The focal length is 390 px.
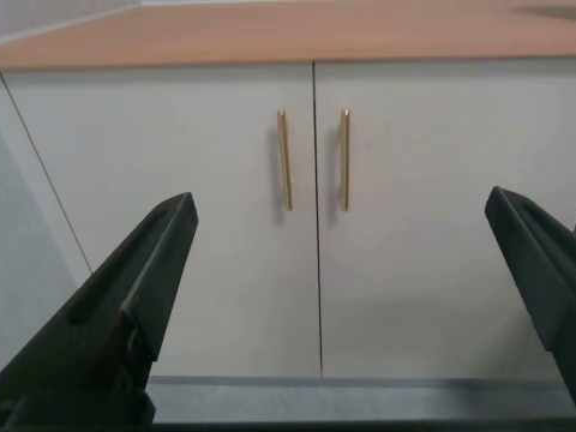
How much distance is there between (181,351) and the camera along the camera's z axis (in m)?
0.778

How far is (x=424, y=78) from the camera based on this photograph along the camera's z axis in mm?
449

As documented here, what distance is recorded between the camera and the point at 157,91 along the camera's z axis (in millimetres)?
489

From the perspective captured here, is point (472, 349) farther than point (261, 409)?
No

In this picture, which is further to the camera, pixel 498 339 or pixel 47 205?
pixel 498 339

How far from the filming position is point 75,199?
0.593m

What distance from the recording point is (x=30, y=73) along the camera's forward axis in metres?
0.494

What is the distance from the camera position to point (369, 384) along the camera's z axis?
87.5 centimetres

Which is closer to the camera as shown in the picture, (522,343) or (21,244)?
(21,244)

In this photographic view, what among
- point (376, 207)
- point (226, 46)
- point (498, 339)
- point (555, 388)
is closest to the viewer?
point (226, 46)

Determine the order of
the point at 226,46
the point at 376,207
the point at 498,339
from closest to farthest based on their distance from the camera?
the point at 226,46 → the point at 376,207 → the point at 498,339

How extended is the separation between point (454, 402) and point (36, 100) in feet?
3.089

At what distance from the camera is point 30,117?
1.726 ft

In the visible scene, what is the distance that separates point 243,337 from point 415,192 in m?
0.425

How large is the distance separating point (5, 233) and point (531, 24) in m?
0.767

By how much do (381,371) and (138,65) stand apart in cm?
68.1

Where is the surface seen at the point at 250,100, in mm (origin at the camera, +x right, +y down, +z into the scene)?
(-44, -141, 484)

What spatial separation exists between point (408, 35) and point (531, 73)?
5.85 inches

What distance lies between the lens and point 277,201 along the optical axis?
565 millimetres

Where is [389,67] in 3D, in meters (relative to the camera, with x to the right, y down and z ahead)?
(0.118, -0.171, 0.446)

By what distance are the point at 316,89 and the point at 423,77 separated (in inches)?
4.93

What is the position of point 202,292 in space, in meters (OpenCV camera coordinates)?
(-0.144, 0.130, 0.682)

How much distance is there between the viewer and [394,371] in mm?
774
